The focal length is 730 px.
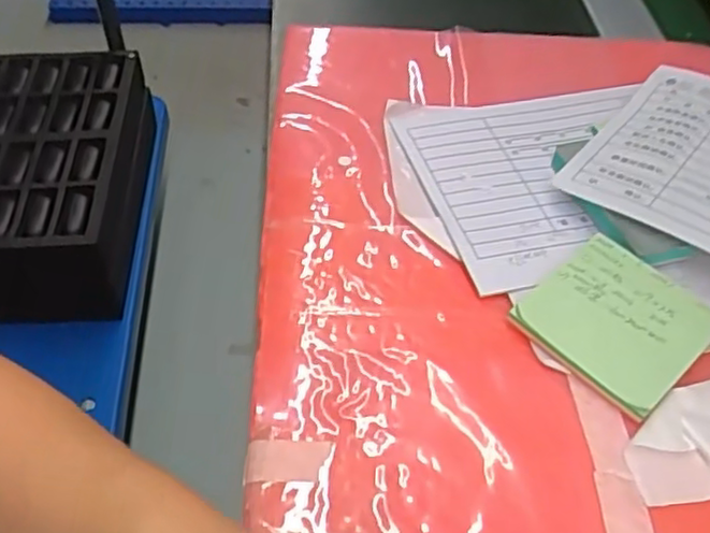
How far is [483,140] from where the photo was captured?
0.456 m

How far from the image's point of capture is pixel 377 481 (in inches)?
12.13

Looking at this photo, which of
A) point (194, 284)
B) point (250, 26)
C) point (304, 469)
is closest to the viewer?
point (304, 469)

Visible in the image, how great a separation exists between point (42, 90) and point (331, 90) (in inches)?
32.10

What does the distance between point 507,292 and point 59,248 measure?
710 millimetres

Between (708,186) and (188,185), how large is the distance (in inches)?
51.83

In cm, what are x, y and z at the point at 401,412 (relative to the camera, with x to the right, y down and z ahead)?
(2.1, 6.6, 33.0)

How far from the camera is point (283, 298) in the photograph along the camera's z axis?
368mm

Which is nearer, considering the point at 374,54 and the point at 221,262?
the point at 374,54

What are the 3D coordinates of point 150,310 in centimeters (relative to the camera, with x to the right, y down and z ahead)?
(-40.7, 8.7, 143.8)

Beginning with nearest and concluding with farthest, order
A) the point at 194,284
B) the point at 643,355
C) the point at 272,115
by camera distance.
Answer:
the point at 643,355 < the point at 272,115 < the point at 194,284

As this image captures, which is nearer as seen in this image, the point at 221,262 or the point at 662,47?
the point at 662,47

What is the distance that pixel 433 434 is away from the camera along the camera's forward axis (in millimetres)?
323

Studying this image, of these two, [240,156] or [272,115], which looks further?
[240,156]

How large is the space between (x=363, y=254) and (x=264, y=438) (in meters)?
0.119

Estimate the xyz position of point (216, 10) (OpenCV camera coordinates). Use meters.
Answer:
(-0.390, -0.721, 2.036)

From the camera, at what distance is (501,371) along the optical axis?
35.0 cm

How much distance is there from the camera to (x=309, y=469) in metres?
0.309

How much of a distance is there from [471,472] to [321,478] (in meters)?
0.064

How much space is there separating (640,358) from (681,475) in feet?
0.183

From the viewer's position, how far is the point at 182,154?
160.8 cm

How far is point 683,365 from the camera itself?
0.350 m

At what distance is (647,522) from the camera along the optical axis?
305 millimetres
